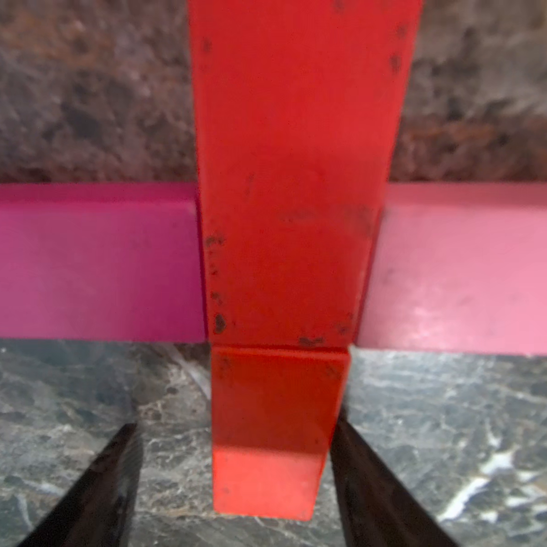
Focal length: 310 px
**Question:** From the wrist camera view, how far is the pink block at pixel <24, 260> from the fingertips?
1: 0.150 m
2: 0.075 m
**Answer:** 2

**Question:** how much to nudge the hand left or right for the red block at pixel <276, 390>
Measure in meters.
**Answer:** right by 0.009 m

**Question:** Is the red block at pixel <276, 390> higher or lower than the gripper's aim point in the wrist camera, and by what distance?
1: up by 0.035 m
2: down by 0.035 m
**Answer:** 1

